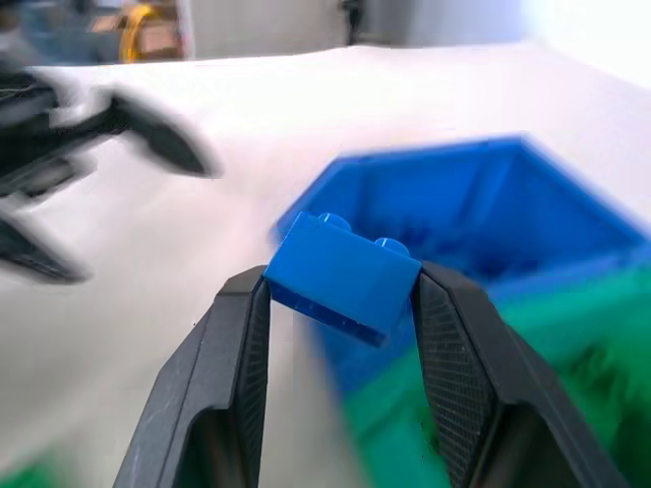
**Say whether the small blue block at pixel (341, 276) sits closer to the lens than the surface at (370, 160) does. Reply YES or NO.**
YES

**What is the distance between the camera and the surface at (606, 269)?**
0.185 meters

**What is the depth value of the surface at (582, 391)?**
0.198 meters

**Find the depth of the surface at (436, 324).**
0.080 meters

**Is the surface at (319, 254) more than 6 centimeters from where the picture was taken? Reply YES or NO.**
YES

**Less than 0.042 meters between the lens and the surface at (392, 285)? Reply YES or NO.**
NO

